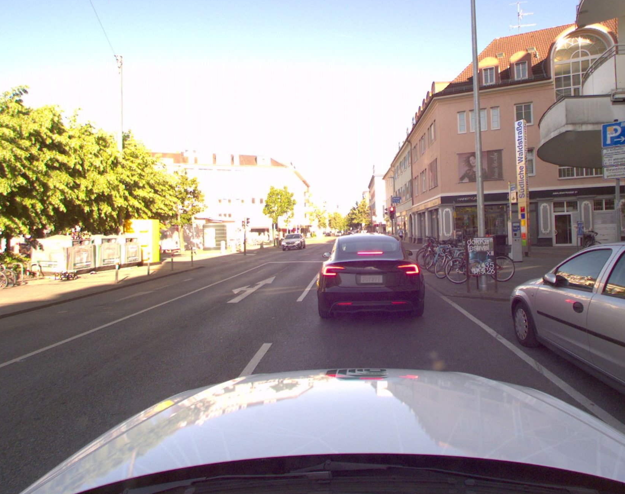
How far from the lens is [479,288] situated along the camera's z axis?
8426 millimetres

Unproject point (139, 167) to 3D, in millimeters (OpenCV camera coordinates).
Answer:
(-9483, -4446, 21665)

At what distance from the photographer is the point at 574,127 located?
793 centimetres

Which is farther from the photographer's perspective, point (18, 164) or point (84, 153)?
point (84, 153)

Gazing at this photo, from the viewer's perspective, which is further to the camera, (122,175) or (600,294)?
(122,175)

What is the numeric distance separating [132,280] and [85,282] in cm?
145

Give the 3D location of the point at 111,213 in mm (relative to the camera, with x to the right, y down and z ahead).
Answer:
(-9126, -1591, 18192)

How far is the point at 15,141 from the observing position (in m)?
14.3

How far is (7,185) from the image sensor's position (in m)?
13.3

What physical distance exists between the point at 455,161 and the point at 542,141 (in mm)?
17245

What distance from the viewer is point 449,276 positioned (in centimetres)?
998

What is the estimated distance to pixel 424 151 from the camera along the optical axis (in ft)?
108

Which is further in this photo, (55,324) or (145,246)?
(145,246)

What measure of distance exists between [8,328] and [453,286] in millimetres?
9267

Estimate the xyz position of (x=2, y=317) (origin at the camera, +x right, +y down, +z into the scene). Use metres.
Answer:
(-6.70, 1.49, 9.00)

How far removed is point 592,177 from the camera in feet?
71.7

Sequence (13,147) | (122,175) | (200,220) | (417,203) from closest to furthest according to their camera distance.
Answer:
1. (13,147)
2. (122,175)
3. (417,203)
4. (200,220)

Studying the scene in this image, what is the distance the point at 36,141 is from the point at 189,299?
10752mm

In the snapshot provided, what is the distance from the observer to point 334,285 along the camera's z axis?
5.83 m

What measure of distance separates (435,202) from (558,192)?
8342mm

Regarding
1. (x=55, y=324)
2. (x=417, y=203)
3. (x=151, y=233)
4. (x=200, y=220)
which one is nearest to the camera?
(x=55, y=324)

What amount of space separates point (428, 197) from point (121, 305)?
1044 inches

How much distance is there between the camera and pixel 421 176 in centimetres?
3386
